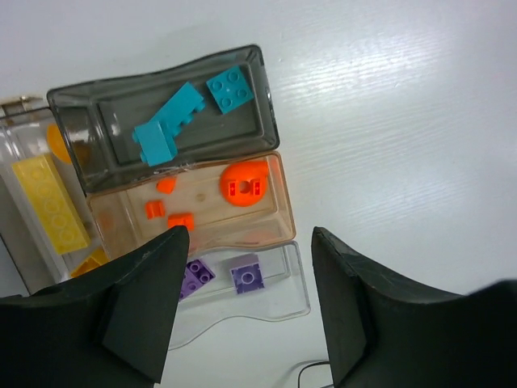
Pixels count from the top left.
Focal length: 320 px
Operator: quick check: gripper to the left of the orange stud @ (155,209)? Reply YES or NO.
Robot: NO
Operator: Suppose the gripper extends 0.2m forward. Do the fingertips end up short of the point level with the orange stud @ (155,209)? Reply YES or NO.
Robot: NO
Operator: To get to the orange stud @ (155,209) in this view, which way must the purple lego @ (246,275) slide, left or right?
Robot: left
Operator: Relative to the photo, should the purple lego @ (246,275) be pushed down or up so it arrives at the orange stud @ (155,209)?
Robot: up
